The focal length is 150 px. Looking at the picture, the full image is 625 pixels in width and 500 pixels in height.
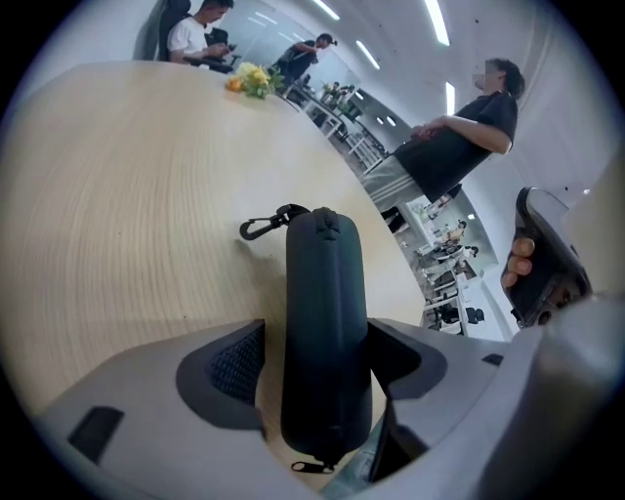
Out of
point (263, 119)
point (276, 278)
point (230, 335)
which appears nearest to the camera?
point (230, 335)

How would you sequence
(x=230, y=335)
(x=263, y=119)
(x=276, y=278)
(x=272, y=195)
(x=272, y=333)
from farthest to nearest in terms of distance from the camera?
(x=263, y=119), (x=272, y=195), (x=276, y=278), (x=272, y=333), (x=230, y=335)

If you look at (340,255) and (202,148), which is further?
(202,148)

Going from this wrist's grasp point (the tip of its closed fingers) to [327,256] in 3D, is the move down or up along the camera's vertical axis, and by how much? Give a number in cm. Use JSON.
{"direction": "up", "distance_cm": 4.8}

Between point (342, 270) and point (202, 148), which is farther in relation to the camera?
point (202, 148)

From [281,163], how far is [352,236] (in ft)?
0.620

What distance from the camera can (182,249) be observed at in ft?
0.289

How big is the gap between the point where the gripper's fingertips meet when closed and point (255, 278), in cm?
6.2

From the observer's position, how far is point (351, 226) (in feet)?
0.354

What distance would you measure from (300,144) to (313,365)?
15.55 inches

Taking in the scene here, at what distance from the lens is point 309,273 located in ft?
0.316

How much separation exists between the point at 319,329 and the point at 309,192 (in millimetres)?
197

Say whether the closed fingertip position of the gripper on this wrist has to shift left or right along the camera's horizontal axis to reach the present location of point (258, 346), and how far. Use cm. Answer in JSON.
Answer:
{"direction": "left", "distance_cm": 4.7}

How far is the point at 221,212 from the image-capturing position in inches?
4.73

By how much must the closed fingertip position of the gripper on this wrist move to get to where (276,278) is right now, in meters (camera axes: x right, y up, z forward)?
(-0.040, 0.026, 0.017)

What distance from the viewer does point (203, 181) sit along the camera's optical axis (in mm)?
121

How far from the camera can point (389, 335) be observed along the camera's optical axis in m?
0.076

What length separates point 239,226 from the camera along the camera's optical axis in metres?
0.127

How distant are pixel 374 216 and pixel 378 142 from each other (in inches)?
189.82

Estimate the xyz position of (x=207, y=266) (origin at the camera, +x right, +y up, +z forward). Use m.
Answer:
(-0.078, -0.013, 0.096)

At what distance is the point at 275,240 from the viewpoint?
146 mm

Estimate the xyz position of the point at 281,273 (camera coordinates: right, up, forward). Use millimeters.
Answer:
(-29, -24, 133)

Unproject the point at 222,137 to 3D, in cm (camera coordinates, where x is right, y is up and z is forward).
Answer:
(-13.0, 15.9, 16.2)

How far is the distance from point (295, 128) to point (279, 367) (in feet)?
1.640

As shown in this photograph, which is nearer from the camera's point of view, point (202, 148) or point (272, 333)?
point (272, 333)

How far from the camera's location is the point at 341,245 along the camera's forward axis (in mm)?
100

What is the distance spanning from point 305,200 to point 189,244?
15.6 cm
